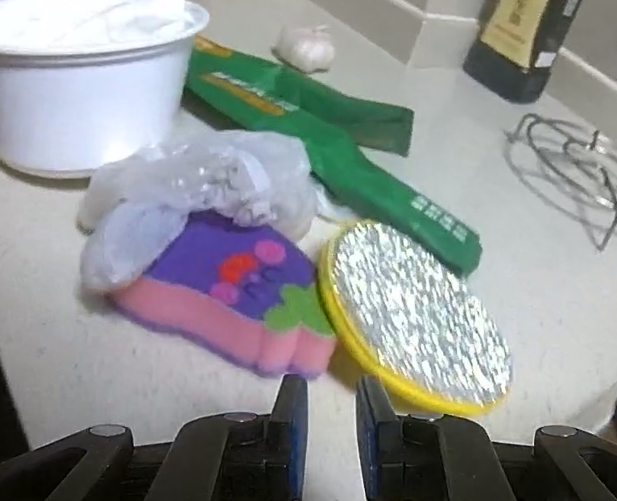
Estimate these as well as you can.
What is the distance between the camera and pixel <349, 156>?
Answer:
about 36.1 cm
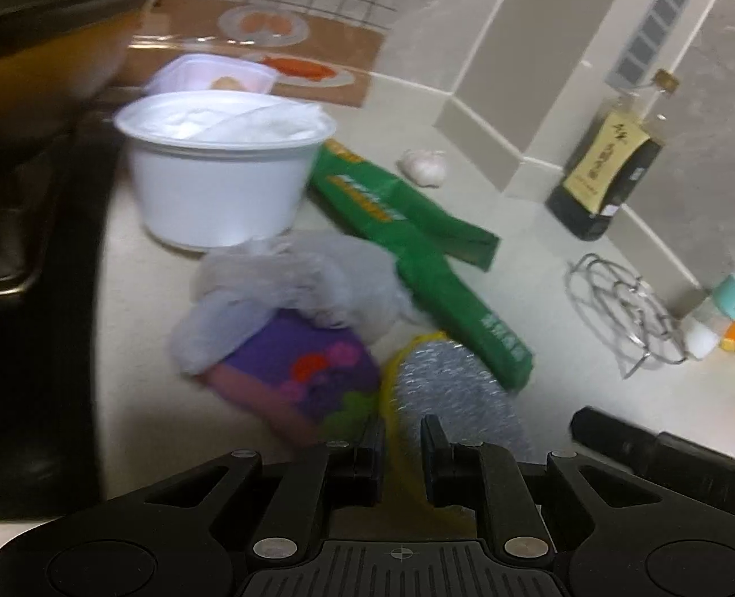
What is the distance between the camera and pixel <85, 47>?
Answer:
about 13.5 cm
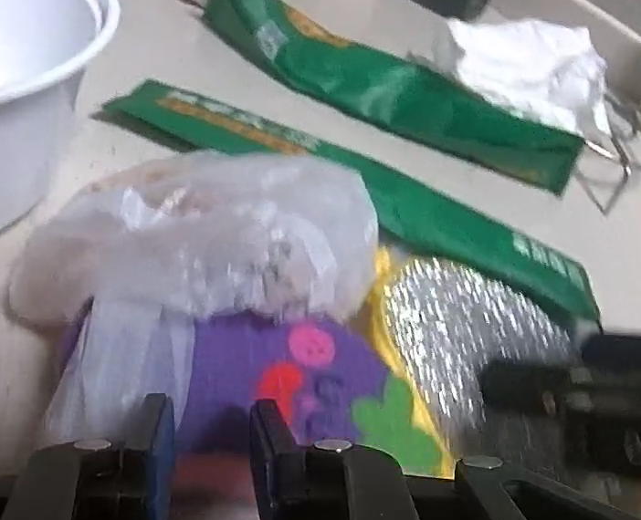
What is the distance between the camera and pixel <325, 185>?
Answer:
about 22.4 cm
